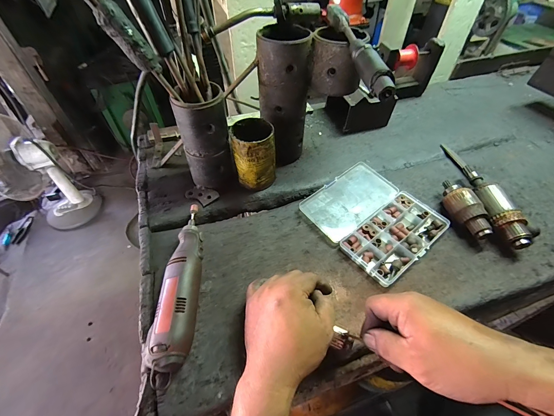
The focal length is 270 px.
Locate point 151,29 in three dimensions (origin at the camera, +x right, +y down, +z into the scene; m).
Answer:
(-0.166, -0.236, 0.352)

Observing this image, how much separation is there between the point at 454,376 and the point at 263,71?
45.6 cm

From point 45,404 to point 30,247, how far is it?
2.912 ft

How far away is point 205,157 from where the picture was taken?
1.496 ft

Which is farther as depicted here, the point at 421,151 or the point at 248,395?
the point at 421,151

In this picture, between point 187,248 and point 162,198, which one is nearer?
point 187,248

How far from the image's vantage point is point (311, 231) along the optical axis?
18.45 inches

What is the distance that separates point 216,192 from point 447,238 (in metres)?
0.419

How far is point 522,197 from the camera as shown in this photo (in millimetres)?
508

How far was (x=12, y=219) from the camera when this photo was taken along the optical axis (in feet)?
5.115

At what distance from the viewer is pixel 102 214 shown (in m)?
1.639

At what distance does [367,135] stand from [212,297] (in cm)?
49.7

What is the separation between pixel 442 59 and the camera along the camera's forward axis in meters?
0.923

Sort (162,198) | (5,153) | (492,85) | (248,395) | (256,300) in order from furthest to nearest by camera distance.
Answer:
(5,153), (492,85), (162,198), (256,300), (248,395)

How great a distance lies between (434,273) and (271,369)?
0.971ft

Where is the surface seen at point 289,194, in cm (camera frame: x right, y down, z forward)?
(2.4, -2.6, 52.5)

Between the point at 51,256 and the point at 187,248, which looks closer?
the point at 187,248

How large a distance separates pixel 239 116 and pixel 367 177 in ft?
1.123

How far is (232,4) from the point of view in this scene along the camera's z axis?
1.982 feet

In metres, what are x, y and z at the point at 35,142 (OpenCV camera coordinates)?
(-1.147, -0.311, 1.268)

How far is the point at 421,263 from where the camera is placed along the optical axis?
0.427 metres

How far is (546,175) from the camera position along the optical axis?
54.6cm

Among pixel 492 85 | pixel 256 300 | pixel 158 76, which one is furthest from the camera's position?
pixel 492 85
